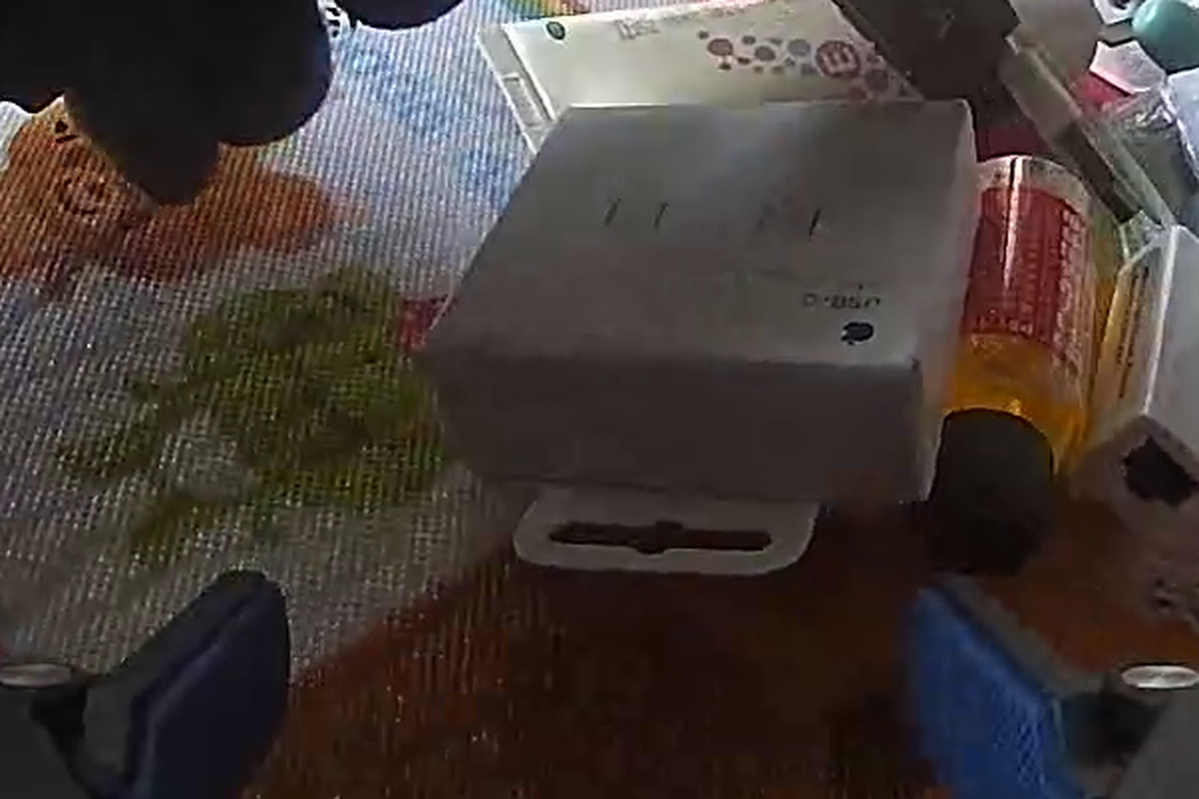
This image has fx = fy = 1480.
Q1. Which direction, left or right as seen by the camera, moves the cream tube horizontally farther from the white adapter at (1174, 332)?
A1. left

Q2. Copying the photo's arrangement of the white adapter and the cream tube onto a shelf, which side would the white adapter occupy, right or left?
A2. right

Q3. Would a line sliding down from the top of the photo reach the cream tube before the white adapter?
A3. yes

